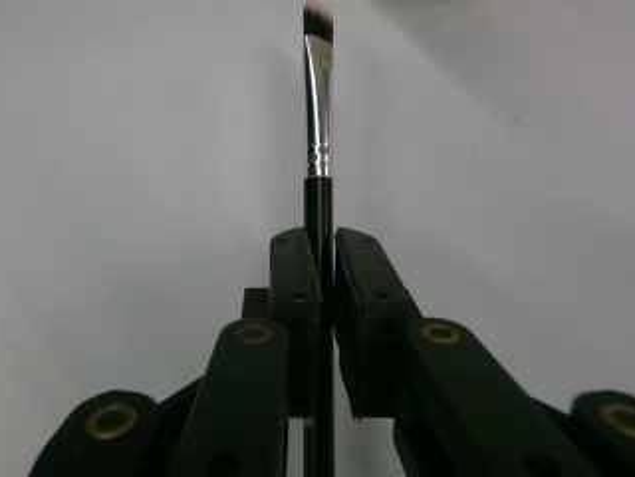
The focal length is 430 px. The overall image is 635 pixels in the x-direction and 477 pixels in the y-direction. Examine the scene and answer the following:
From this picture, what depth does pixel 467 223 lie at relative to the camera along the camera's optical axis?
0.454 feet

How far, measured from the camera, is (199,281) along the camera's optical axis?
5.08 inches

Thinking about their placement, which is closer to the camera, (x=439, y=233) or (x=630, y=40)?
(x=439, y=233)

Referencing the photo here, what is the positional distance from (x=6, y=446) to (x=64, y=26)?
14.1 cm

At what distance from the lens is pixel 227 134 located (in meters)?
0.14

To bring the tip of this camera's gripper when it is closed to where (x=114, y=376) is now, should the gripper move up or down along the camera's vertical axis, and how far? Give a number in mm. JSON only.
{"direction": "down", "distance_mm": 34}

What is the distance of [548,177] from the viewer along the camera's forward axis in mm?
144

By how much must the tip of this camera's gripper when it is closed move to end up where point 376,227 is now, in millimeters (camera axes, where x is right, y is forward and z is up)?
(18, 24, 10)

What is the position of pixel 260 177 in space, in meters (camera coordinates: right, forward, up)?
(-0.019, 0.139, 0.020)

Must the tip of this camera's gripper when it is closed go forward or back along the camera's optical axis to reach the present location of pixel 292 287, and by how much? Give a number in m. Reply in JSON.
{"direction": "back", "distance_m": 0.036}

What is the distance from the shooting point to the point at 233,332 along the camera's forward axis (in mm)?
69

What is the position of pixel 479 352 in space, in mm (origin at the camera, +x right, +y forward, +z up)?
(24, 67, -17)

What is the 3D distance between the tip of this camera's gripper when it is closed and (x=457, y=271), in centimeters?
4.8

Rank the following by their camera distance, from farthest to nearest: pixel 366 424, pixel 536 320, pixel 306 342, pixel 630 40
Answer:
pixel 630 40 > pixel 536 320 > pixel 366 424 > pixel 306 342

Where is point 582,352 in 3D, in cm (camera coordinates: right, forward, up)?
(7.6, 13.0, -3.3)

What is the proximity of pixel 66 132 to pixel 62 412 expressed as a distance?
90mm

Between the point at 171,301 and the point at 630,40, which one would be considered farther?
the point at 630,40

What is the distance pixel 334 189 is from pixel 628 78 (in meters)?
0.11

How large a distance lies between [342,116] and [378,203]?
0.03m

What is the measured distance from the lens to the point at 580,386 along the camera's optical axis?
0.418 ft

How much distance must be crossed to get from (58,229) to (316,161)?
0.09 meters

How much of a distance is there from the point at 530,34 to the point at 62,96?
166 millimetres

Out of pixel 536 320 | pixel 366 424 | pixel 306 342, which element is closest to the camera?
pixel 306 342

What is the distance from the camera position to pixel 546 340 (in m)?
0.13

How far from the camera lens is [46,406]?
0.12m

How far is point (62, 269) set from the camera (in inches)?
5.02
